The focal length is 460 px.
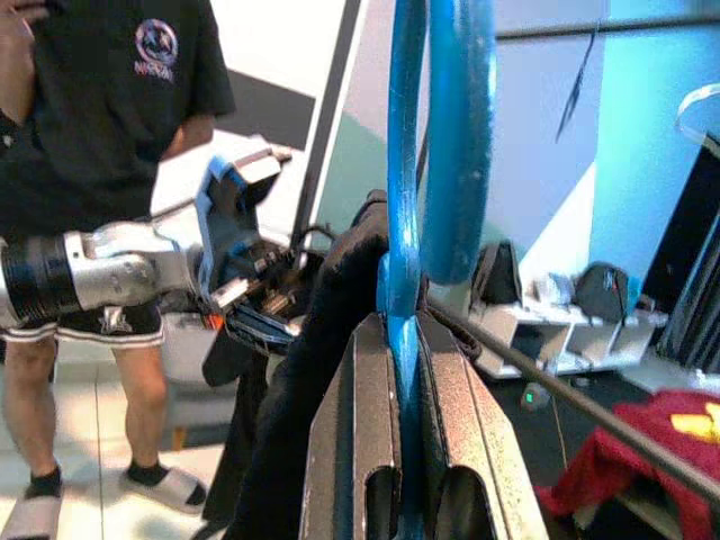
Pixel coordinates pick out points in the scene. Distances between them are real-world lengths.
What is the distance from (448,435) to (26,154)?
1025 mm

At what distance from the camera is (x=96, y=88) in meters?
0.833

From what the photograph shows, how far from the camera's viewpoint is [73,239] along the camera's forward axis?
1.111 feet

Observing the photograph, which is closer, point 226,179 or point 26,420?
point 226,179

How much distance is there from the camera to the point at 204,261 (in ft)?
1.085

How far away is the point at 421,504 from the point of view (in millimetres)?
73

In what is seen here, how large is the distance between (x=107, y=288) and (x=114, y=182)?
646 mm

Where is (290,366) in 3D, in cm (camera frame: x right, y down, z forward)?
(-2.0, 2.9, 13.1)

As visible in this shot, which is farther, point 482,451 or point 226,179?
point 226,179

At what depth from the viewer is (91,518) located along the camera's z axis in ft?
3.688

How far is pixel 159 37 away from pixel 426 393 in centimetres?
97.4

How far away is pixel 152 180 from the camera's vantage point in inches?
36.86

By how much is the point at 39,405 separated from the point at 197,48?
0.868 metres

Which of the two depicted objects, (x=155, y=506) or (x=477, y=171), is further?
(x=155, y=506)

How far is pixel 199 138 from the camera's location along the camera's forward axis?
96.6 centimetres

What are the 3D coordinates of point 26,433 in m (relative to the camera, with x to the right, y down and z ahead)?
(-0.765, 0.385, 1.044)

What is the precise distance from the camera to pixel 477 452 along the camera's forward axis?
0.065m
